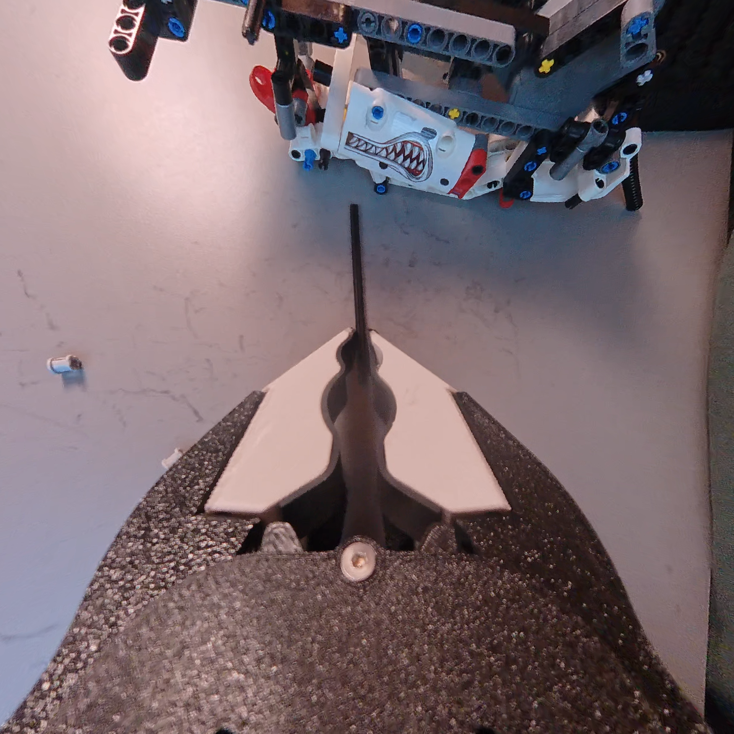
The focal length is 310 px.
Which has the larger distance to the camera, point (556, 507) or point (356, 413)? Return JSON. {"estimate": "point (356, 413)"}
Find which of point (252, 620) and point (419, 322) lies farther from the camera. Return JSON. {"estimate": "point (419, 322)"}
Quick one: depth of point (656, 171) (cm)? Return JSON. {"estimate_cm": 19.7}
How much distance separates the camera from point (159, 430) (cm)? Return JSON. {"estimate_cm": 13.6}
How far back from the lens is point (88, 331) (cm)? Return JSON. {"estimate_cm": 13.9}
How far is point (556, 507) located from point (88, 331) (cm)? Return JSON. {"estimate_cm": 18.7}
